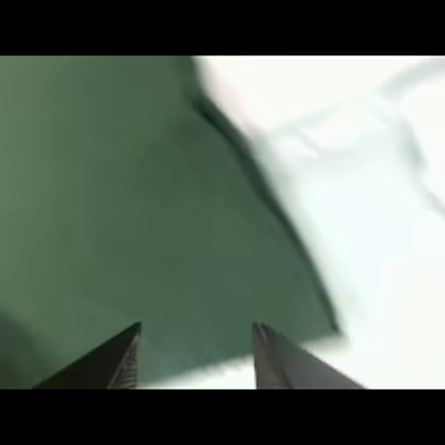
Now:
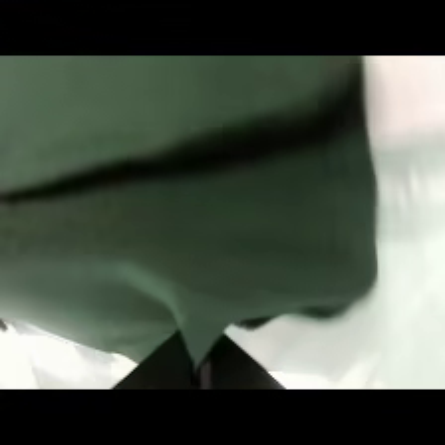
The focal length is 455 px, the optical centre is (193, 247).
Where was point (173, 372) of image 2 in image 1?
on the gripper
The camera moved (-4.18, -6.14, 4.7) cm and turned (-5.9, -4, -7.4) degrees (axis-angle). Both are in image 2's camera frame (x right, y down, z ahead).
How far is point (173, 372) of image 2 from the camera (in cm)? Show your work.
Same point in image 1: it moves with the camera, so can't triangulate
Depth by eye ≈ 14.1 cm
